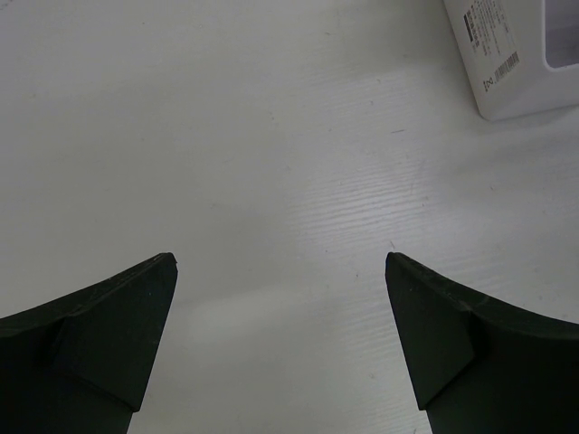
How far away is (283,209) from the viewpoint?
10.30 inches

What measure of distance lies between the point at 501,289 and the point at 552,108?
14.5cm

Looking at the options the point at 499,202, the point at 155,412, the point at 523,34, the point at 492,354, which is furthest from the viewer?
the point at 499,202

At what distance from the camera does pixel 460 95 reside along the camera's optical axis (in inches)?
10.83

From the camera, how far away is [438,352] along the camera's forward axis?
98mm

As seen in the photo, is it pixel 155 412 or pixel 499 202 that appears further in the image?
pixel 499 202

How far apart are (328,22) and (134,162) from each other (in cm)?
19.1

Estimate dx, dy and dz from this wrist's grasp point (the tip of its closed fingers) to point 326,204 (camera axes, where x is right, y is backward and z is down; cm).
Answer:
(3.1, -11.2, -2.9)

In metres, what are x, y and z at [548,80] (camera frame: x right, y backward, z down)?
(0.156, -0.213, -0.086)

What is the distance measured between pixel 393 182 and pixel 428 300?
0.172 m

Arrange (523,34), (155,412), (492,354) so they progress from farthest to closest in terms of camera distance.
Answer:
1. (155,412)
2. (523,34)
3. (492,354)

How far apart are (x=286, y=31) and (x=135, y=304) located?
0.832ft

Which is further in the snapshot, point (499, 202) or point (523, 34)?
point (499, 202)

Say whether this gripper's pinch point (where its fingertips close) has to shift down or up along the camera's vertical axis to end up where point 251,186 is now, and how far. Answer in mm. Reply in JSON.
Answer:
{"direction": "up", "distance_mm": 43}

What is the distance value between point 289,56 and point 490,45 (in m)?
0.144

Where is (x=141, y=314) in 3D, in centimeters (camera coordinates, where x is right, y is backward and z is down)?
(-5.0, -11.8, 3.1)

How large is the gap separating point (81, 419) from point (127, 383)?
2.1 centimetres

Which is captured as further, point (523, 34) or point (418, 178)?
point (418, 178)

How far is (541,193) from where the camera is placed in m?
0.262

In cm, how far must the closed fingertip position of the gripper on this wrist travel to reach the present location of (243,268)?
11.1

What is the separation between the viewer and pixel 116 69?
281 mm

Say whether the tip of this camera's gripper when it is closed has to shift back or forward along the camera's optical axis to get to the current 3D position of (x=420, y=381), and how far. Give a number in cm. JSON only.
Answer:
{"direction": "back", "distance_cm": 3.7}

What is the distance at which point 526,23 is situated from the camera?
205 mm

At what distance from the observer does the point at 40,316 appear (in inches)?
3.22

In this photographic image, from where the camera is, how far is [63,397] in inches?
3.10

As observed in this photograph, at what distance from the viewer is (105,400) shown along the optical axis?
9.6 cm

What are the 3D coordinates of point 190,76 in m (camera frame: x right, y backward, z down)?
(-0.081, -0.279, -0.116)
